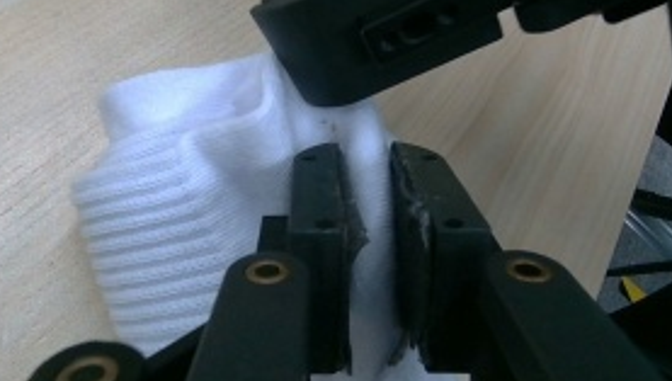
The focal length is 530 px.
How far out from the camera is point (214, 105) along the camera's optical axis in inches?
3.86

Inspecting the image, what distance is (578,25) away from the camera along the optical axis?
9.72 inches

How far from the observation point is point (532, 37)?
228mm

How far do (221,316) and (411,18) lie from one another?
0.059 meters

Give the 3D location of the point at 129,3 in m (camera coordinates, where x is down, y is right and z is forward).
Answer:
(-0.055, -0.060, 0.148)

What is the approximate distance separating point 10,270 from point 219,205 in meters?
0.060

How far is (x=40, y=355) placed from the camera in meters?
0.113

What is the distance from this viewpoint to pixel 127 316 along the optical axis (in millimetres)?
92

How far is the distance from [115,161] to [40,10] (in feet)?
0.244

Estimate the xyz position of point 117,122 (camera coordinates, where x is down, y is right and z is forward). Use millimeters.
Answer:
(-13, -41, 97)

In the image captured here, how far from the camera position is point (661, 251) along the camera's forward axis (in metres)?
1.178

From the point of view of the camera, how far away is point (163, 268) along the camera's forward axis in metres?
0.090

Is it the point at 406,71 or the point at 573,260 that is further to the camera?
the point at 573,260

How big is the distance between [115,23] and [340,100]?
0.275 ft

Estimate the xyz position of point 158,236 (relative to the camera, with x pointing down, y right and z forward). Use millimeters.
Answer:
(8, -30, 88)

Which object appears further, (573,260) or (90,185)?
(573,260)

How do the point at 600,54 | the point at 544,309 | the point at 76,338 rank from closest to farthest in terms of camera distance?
the point at 544,309, the point at 76,338, the point at 600,54

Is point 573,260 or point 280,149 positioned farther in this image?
point 573,260

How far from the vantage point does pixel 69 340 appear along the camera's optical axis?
0.381 ft

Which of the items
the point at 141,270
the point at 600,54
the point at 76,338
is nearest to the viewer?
the point at 141,270

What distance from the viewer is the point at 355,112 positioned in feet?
0.337

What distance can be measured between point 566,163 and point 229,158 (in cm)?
15.8

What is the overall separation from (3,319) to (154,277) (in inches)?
1.88
